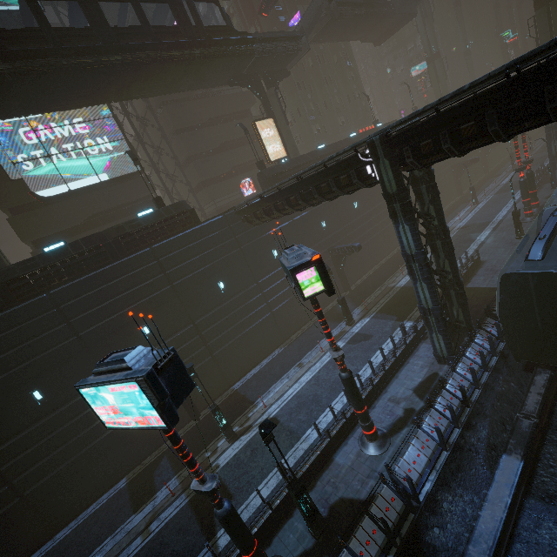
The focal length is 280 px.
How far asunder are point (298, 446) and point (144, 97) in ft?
92.0

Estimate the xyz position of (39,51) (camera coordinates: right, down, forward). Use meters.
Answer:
(-13.38, -12.69, 15.59)

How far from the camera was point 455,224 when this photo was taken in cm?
3306

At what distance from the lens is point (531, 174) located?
26.4 metres

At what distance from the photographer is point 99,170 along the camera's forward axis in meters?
25.7

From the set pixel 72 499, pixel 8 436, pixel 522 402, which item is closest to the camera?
pixel 522 402

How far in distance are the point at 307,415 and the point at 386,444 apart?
15.4 feet

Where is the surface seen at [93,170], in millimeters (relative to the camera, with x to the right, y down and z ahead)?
(-16861, -9879, 25391)

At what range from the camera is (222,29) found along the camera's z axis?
22266 millimetres

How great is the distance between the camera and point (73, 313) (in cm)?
1597

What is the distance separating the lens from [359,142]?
10.8 metres

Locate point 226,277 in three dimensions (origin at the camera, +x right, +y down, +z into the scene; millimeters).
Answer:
(-4018, -101, 21609)

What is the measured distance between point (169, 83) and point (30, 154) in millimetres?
12792

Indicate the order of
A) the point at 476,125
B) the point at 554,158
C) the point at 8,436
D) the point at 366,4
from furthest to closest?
the point at 366,4 > the point at 554,158 > the point at 8,436 > the point at 476,125

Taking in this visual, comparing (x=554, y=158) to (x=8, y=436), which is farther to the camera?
(x=554, y=158)

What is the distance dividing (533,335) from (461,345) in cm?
369

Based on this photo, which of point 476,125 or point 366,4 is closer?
point 476,125

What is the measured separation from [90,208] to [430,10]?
60098mm

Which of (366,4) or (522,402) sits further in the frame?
(366,4)

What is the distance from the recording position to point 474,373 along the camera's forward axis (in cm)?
1250

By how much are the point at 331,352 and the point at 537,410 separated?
868 centimetres

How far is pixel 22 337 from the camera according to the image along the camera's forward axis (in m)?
14.7

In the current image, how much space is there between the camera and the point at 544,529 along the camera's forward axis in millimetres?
8781
